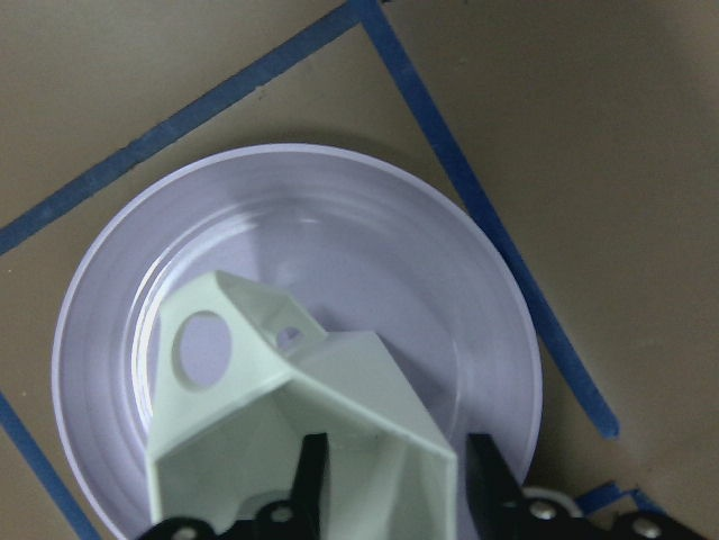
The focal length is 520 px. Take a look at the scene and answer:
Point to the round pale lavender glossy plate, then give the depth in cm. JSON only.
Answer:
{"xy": [449, 260], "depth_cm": 21.2}

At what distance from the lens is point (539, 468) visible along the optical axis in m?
0.235

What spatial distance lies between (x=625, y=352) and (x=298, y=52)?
19.0 centimetres

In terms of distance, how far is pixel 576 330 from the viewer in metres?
0.226

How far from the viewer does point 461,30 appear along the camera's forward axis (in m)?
0.213

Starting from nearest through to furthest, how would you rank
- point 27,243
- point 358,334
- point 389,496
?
point 389,496 → point 358,334 → point 27,243

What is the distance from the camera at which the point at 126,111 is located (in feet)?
0.733

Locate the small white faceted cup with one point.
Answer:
[281,395]

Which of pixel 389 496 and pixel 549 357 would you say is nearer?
pixel 389 496

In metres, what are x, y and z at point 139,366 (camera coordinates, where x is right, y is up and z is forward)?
(-0.100, -0.043, 0.230)

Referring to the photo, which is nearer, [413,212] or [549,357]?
[413,212]

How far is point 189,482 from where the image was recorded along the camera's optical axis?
14.2cm

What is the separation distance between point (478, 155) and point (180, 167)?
0.420 feet

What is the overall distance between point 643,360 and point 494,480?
13.5 cm

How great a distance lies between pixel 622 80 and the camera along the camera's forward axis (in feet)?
0.698

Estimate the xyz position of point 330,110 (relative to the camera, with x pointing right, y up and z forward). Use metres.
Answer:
(-0.014, 0.067, 0.219)

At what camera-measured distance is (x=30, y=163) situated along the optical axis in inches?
8.99

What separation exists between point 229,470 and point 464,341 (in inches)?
4.26

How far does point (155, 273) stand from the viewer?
0.731 ft
